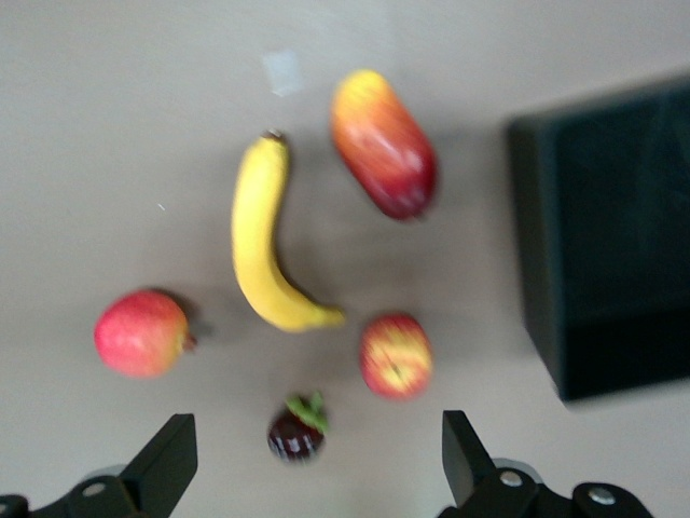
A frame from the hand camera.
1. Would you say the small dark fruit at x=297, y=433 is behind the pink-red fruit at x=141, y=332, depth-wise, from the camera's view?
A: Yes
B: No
A
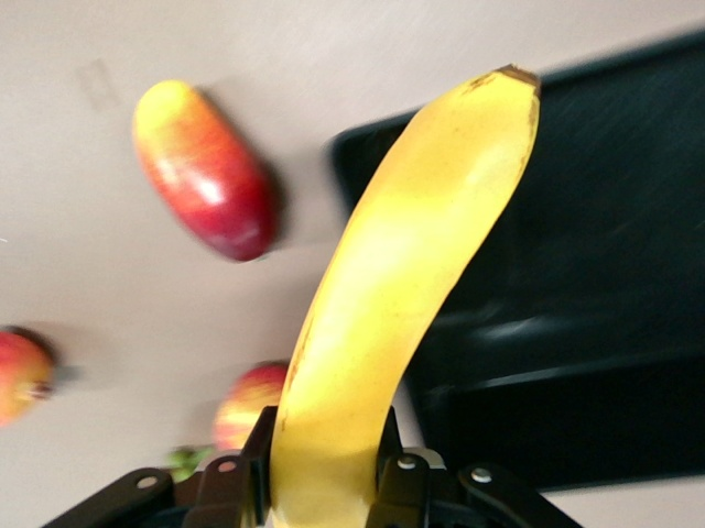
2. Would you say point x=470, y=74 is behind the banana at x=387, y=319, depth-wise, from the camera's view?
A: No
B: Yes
B
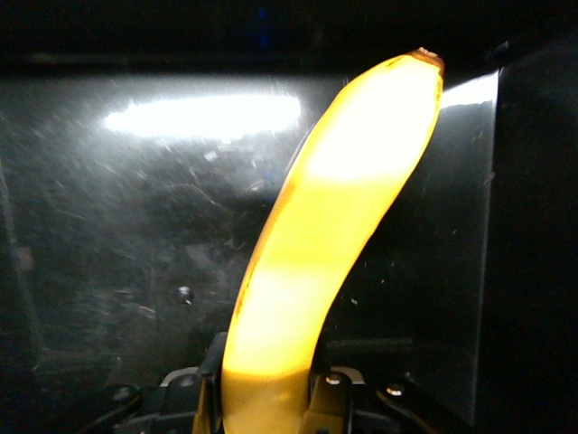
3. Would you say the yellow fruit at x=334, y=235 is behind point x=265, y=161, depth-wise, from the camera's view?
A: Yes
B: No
B
